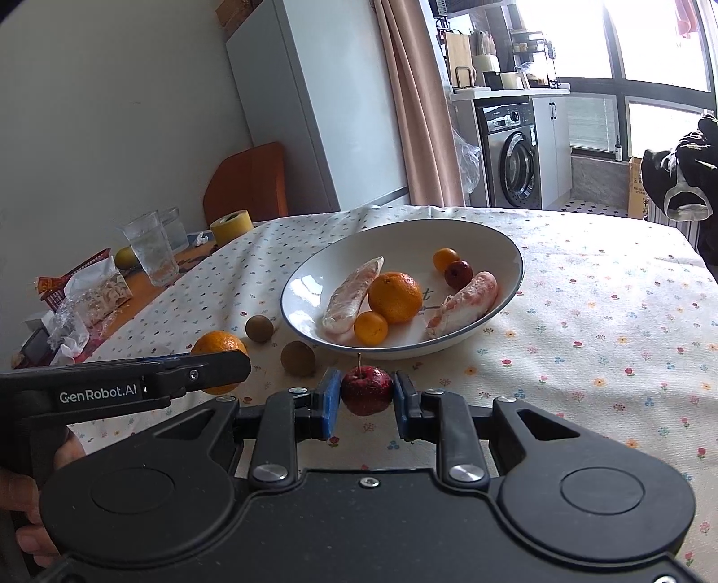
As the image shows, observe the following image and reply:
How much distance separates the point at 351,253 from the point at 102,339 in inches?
15.92

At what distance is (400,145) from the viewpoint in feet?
3.80

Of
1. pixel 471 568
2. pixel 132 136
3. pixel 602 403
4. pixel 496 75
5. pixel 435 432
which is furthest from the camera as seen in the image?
pixel 496 75

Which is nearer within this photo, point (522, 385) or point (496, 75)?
point (522, 385)

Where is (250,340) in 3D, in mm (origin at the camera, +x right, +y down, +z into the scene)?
(-111, 41, 300)

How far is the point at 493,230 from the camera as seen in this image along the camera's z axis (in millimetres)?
298

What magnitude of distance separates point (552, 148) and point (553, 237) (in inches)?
82.24

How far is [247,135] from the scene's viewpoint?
1284 millimetres

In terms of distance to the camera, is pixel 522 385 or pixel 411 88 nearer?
pixel 522 385

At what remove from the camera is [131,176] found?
3.329 feet

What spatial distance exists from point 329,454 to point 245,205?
1184mm

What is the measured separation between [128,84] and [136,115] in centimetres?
15.5

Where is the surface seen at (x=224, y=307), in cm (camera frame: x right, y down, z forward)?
(-17.1, 1.3, 36.9)

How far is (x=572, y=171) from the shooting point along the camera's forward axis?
216.3 cm

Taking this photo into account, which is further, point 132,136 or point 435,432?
point 132,136

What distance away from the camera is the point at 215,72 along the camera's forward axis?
108.8cm

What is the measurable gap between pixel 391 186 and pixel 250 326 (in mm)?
1008

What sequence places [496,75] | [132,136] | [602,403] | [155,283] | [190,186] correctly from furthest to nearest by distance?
[496,75], [190,186], [132,136], [155,283], [602,403]

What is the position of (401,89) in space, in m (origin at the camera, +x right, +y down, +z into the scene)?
(0.120, -0.756, 1.057)

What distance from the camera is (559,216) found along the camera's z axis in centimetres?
38.7

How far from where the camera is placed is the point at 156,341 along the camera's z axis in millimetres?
338

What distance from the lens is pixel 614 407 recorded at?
0.501 feet

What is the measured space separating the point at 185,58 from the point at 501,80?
162.3 cm
